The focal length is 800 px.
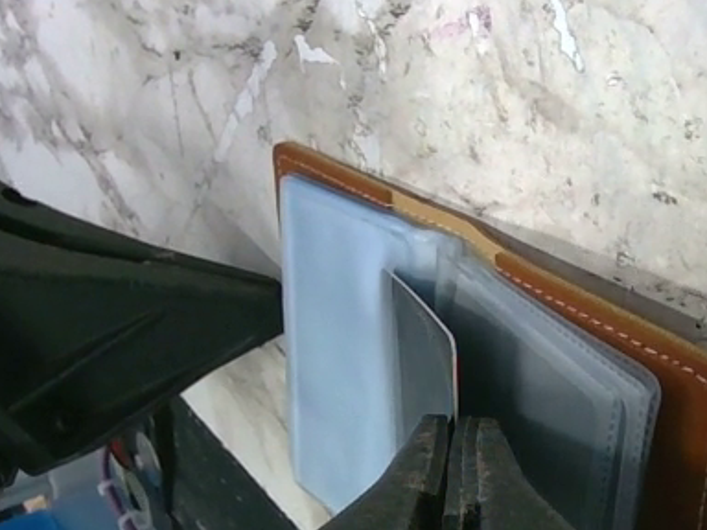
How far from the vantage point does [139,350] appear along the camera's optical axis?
241 millimetres

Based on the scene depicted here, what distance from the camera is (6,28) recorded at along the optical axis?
477 millimetres

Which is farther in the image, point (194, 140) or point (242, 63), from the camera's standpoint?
point (194, 140)

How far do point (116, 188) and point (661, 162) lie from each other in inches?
11.76

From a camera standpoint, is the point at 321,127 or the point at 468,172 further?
the point at 321,127

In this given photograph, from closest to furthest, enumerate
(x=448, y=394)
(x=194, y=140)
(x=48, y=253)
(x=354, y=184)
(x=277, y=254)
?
(x=448, y=394), (x=354, y=184), (x=48, y=253), (x=277, y=254), (x=194, y=140)

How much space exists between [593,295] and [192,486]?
30.8 centimetres

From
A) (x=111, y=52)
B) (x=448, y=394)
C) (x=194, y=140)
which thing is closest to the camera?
(x=448, y=394)

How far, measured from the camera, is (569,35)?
0.135 meters

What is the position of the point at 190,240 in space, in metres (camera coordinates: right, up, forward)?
(-0.059, 0.009, 0.316)

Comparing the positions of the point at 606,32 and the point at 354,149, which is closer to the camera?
the point at 606,32

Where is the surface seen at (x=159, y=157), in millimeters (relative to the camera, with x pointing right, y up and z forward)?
(-71, 40, 324)

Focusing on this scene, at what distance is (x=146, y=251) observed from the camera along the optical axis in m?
0.243

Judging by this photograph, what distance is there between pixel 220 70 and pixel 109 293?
3.01 inches

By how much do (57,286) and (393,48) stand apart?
0.112 metres

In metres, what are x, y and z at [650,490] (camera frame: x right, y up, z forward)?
(0.051, -0.038, 0.128)

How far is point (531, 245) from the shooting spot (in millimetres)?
155

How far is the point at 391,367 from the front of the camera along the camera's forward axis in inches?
7.37

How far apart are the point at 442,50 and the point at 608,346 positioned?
71mm

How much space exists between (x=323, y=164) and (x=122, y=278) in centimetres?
6.4

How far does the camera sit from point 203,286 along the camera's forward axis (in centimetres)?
23.6

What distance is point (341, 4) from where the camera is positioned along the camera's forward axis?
193 millimetres

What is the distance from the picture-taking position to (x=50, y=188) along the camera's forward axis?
0.485 meters
